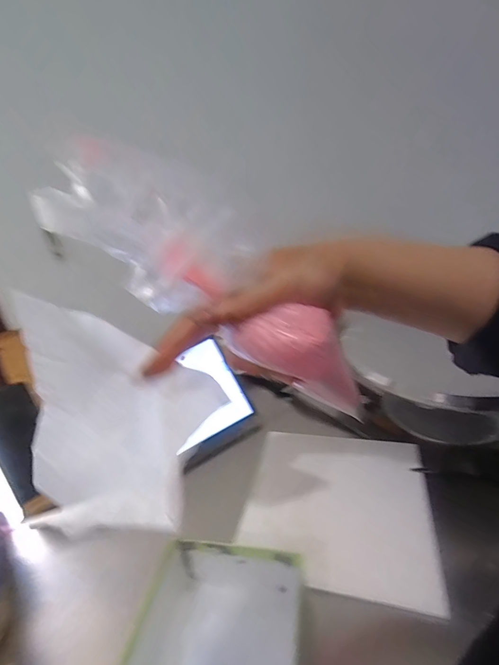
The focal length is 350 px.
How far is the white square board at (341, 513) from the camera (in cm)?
44.1
